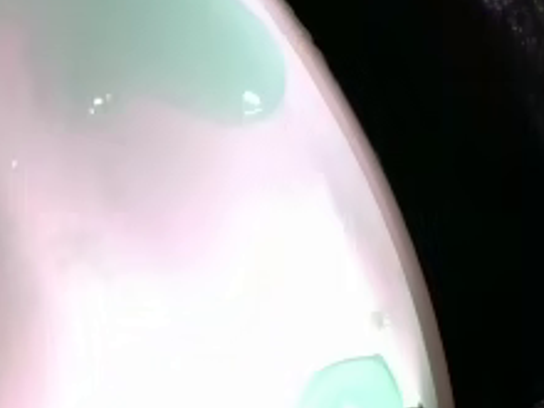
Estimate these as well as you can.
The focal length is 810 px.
Along the camera's viewing axis, the surface at (x=191, y=280) is 11 cm out.
Along the camera's viewing axis, the surface at (x=33, y=322) is 13 cm out.
Along the camera's viewing axis, the surface at (x=322, y=270) is 10 cm out.
Along the camera's viewing axis, the surface at (x=317, y=258) is 10 cm out.
Along the camera's viewing axis, the surface at (x=105, y=372) is 12 cm out.
